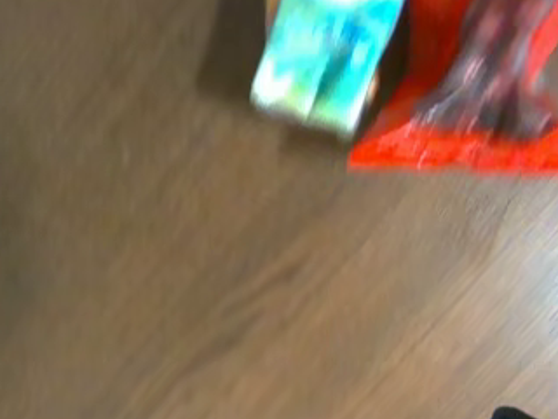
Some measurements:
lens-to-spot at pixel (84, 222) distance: 323 millimetres.
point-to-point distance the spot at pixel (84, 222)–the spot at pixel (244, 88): 121 millimetres.
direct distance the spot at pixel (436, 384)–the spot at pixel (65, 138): 251 millimetres.
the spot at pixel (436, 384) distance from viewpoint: 314 millimetres.
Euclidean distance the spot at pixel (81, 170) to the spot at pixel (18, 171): 40 millimetres.
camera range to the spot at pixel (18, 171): 325 millimetres.
